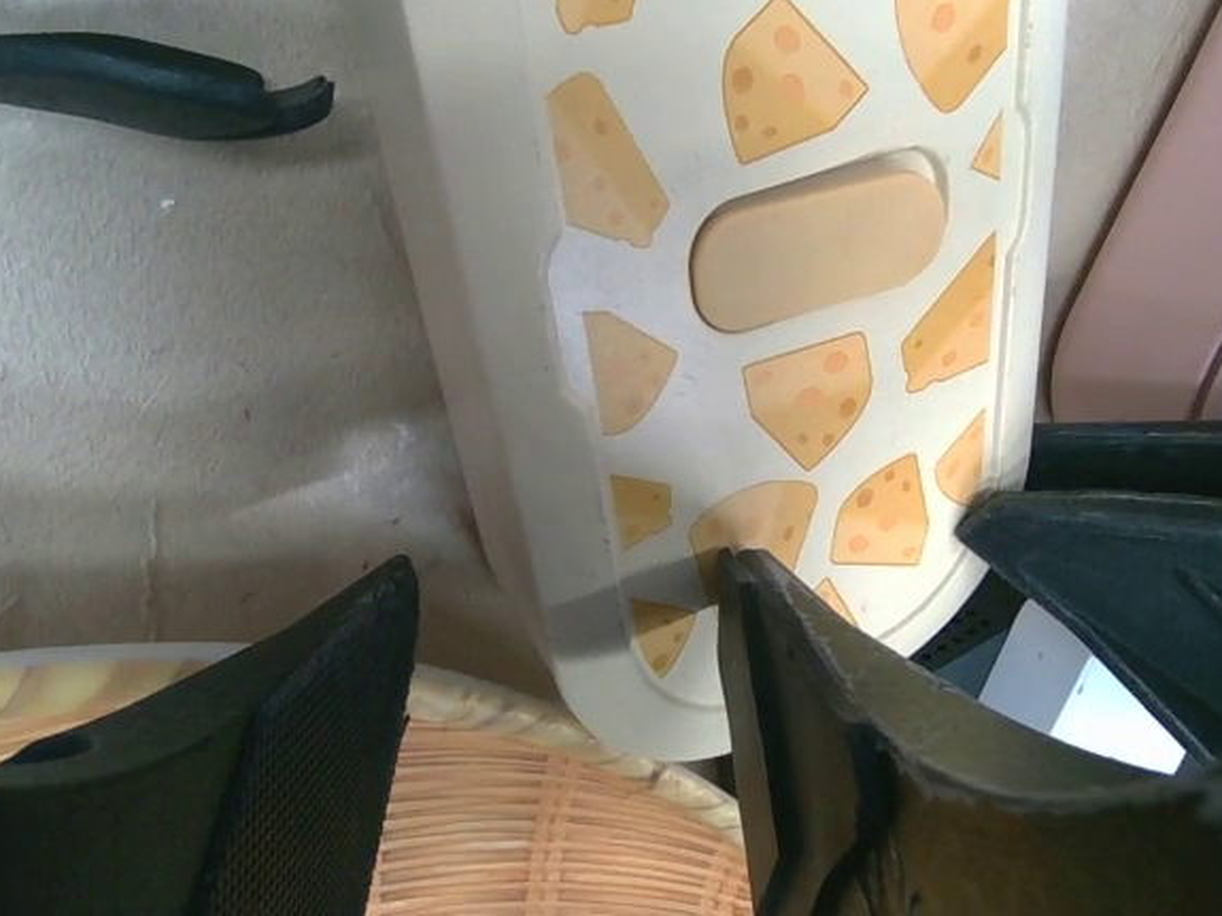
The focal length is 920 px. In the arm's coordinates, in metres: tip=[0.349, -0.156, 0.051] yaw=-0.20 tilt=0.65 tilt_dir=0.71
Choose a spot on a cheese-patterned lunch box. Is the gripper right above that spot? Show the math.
Cheese-patterned lunch box: at (719, 92)
Spot straight below the gripper: (581, 563)
Offset right in the image ≈ 0.015 m
Offset up in the image ≈ 0.072 m
Image right, in the arm's axes = (cos(yaw), sin(yaw)) = (cos(-0.20), sin(-0.20)) = (0.980, -0.199)
Image up, in the arm's axes = (-sin(yaw), cos(yaw)) = (0.199, 0.980)
Move = offset right × image right + offset up × image up = 0.015 × (0.980, -0.199) + 0.072 × (0.199, 0.980) = (0.029, 0.068) m
New position = tip + move = (0.349, -0.156) + (0.029, 0.068) = (0.378, -0.088) m
Distance to move = √(0.029² + 0.068²) = 0.074 m
Lined up (within 0.02 m)? 0.074 ≥ 0.02, so no
